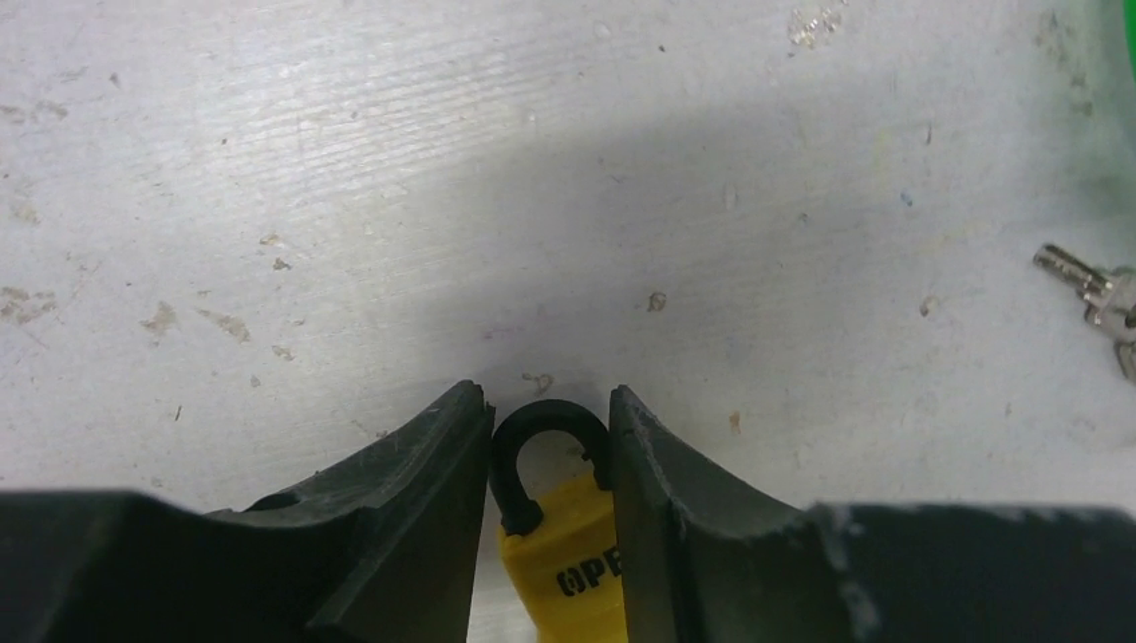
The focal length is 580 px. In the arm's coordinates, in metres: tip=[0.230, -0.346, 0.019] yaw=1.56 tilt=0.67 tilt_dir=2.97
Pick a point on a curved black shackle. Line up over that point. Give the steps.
Curved black shackle: at (541, 415)
Where the gripper would land: (543, 385)
Gap right in the picture ≈ -0.001 m
Gap up in the picture ≈ -0.007 m
Picture right, in the arm's axes = (cos(yaw), sin(yaw)) = (cos(1.56), sin(1.56)) = (0.011, 1.000)
Picture up, in the arm's axes = (-sin(yaw), cos(yaw)) = (-1.000, 0.011)
Move = gap right × picture right + gap up × picture up = -0.001 × (0.011, 1.000) + (-0.007) × (-1.000, 0.011) = (0.007, -0.001) m
Goal = tip + move = (0.230, -0.346) + (0.007, -0.001) = (0.237, -0.347) m
Length of the move = √(0.007² + (-0.001)²) = 0.007 m
Lined up to begin with (within 0.02 m)? 0.007 < 0.02, so yes
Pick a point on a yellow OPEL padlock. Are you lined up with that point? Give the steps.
Yellow OPEL padlock: at (557, 528)
Where the gripper would land: (543, 385)
Gap right in the picture ≈ 0.002 m
Gap up in the picture ≈ -0.034 m
Picture right, in the arm's axes = (cos(yaw), sin(yaw)) = (cos(1.56), sin(1.56)) = (0.011, 1.000)
Picture up, in the arm's axes = (-sin(yaw), cos(yaw)) = (-1.000, 0.011)
Move = gap right × picture right + gap up × picture up = 0.002 × (0.011, 1.000) + (-0.034) × (-1.000, 0.011) = (0.034, 0.002) m
Goal = tip + move = (0.230, -0.346) + (0.034, 0.002) = (0.264, -0.344) m
Length of the move = √(0.034² + 0.002²) = 0.034 m
Lined up (within 0.02 m)? 0.034 ≥ 0.02, so no
